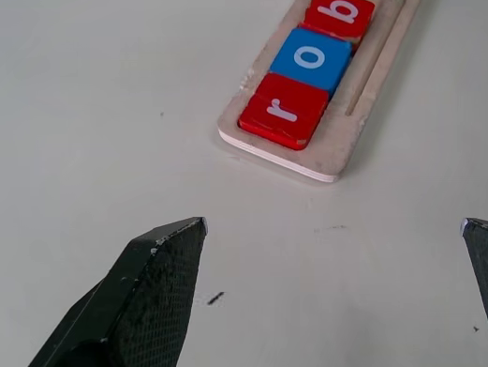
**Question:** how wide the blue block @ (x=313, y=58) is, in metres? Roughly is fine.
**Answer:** Around 0.03 m.

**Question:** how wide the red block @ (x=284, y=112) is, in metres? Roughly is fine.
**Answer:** Around 0.03 m.

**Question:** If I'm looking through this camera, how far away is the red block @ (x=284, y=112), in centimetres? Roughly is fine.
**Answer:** Around 16 cm.

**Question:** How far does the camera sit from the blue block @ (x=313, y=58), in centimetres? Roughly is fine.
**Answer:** Around 17 cm.

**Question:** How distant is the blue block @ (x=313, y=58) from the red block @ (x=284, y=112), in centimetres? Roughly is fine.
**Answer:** Around 3 cm.

